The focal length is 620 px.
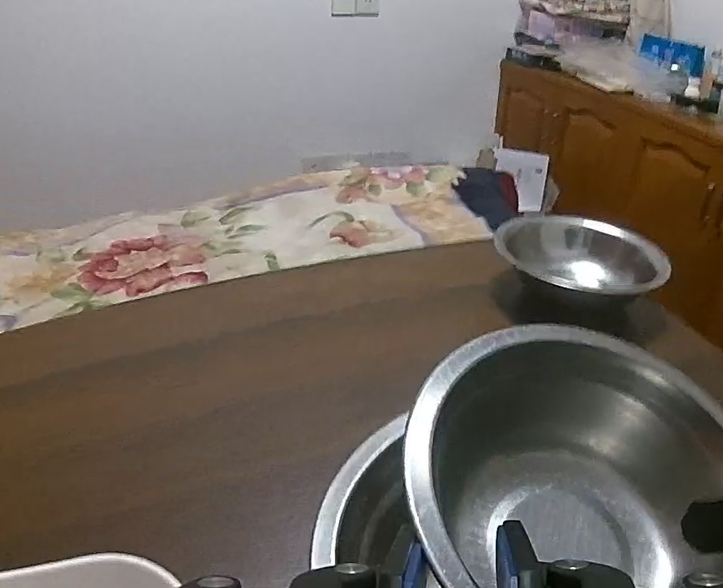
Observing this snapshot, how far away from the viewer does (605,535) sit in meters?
0.185

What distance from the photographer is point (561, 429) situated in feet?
0.674

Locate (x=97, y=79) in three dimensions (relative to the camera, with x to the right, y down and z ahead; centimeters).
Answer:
(-89.1, -72.9, 184.3)

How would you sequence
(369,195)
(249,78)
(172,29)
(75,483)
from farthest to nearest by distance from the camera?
(249,78)
(172,29)
(369,195)
(75,483)

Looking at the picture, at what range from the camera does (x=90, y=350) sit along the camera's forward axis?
1.306 ft

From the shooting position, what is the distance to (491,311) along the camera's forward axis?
0.436 meters

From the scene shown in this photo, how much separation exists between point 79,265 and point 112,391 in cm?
91.2

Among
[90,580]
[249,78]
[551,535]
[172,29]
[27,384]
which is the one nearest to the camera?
[551,535]

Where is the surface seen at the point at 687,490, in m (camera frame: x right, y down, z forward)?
(0.114, 0.068, 0.189)

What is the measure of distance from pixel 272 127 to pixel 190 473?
196.4 centimetres

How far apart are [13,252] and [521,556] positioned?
1.371 meters

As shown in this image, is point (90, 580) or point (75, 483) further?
point (75, 483)

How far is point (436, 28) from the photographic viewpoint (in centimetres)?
212.1

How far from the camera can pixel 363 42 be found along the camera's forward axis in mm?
2076

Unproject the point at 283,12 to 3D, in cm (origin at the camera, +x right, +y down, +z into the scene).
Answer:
(-29.3, -96.0, 194.8)

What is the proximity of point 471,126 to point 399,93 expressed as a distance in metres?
0.330

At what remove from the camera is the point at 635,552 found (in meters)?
0.182

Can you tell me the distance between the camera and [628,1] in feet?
6.441

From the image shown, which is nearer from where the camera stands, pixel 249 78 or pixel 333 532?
pixel 333 532

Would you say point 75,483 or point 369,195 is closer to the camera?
point 75,483

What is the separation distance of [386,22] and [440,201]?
102.5cm

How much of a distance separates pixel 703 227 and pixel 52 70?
6.553 ft

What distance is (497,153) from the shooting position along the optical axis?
2157mm
